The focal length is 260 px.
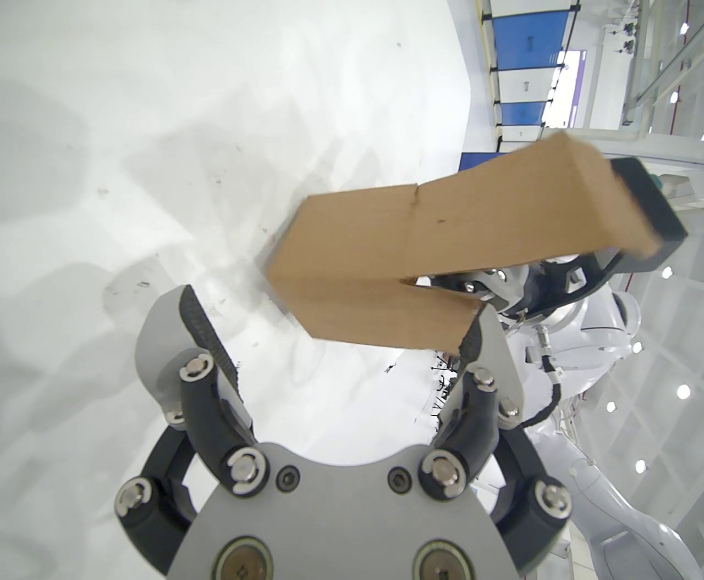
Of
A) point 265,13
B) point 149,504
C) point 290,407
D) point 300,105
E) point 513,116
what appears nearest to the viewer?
point 149,504

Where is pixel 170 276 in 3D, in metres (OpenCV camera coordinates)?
(-0.086, -0.010, 0.130)

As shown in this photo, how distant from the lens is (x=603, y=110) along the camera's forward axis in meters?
4.397

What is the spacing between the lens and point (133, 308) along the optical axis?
0.390 feet

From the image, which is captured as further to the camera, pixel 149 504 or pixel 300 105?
pixel 300 105

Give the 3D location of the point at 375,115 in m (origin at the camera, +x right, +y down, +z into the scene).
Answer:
(0.032, -0.180, 0.256)

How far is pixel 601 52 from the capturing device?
3962 millimetres

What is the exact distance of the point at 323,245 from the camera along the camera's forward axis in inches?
6.39

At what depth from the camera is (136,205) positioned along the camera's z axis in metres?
0.110

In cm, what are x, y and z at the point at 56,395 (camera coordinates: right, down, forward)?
(-11.8, 4.1, 10.0)

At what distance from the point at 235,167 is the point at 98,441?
15.6 centimetres

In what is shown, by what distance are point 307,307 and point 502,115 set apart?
21.262ft

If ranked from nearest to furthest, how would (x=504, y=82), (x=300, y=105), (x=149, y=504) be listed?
1. (x=149, y=504)
2. (x=300, y=105)
3. (x=504, y=82)

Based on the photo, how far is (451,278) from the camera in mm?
192

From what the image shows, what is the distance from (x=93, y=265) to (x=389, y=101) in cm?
30.1

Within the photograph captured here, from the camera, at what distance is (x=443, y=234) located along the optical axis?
0.133 metres

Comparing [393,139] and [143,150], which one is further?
[393,139]

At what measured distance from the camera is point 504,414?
7.9 centimetres

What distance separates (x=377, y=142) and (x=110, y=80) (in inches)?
9.23

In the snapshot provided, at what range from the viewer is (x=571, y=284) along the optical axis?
0.210m

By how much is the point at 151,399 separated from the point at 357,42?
29.8 centimetres

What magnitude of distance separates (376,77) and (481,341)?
270 millimetres

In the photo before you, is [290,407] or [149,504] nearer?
[149,504]
